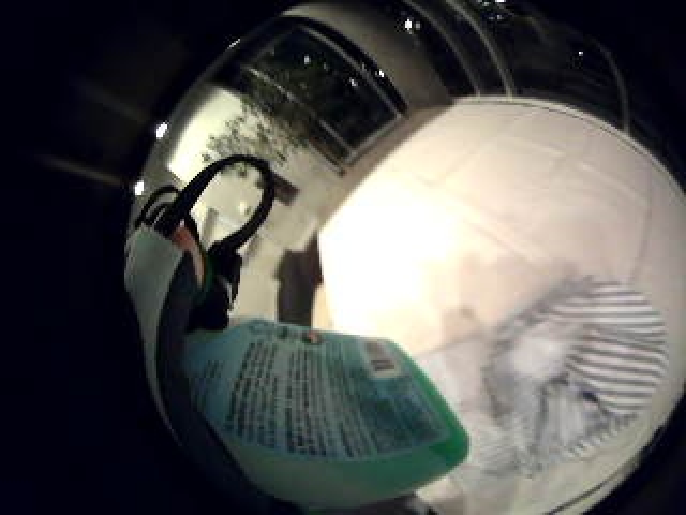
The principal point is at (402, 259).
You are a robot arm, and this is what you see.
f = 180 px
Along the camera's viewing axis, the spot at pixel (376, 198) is 576 mm out.
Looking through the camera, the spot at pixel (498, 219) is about 280 mm away.
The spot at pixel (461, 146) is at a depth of 444 mm.
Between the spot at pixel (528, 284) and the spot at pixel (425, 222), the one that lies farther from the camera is the spot at pixel (425, 222).
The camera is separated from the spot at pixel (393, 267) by 376 mm.
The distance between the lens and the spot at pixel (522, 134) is 322 mm.
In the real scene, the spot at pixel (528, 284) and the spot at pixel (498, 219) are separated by 128 mm, point to point.
